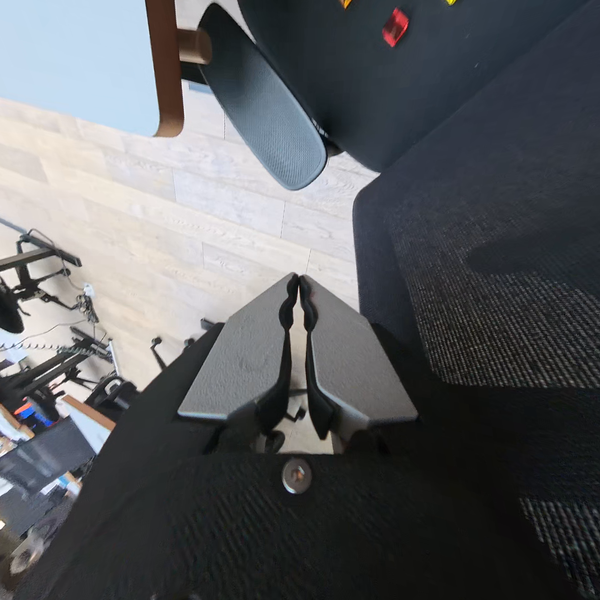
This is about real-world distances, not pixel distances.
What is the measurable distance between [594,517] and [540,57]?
1.082 feet

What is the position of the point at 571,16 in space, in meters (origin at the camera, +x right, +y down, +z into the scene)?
(0.242, -0.253, 0.225)

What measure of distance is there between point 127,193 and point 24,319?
3156 mm

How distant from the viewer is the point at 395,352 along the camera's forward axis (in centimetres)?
8.3

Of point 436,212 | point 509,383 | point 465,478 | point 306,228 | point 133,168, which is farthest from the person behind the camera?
point 133,168

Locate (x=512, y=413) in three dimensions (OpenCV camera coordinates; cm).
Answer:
(7.9, 4.2, 9.3)

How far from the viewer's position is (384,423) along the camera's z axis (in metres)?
0.063

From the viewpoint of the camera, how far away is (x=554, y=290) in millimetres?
107

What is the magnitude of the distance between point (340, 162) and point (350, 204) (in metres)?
0.149

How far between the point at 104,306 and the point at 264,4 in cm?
244.3

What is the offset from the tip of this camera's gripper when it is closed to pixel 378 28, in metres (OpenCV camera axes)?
(0.119, -0.393, 0.226)

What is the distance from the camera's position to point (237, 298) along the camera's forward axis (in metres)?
1.459

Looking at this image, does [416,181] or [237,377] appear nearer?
[237,377]

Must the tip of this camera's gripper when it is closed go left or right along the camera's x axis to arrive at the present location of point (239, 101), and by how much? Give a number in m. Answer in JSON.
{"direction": "left", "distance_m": 0.085}

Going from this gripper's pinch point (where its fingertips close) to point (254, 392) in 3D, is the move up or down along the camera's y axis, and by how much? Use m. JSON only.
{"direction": "down", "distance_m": 0.041}

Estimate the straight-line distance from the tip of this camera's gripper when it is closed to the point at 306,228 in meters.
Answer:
0.972

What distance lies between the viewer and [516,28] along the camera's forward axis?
33.8cm

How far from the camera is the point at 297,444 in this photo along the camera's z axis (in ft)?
6.602

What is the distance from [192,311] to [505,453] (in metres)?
1.790

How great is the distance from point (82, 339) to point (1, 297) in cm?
105.1

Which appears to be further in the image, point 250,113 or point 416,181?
point 250,113

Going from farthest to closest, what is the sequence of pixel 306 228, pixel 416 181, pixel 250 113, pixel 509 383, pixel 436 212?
pixel 306 228, pixel 250 113, pixel 416 181, pixel 436 212, pixel 509 383

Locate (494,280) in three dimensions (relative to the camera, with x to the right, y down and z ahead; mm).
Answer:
(99, -10, 128)

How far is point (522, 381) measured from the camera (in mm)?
97

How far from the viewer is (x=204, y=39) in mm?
266

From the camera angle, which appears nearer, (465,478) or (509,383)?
(465,478)

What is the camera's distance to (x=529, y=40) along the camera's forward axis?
0.340 meters
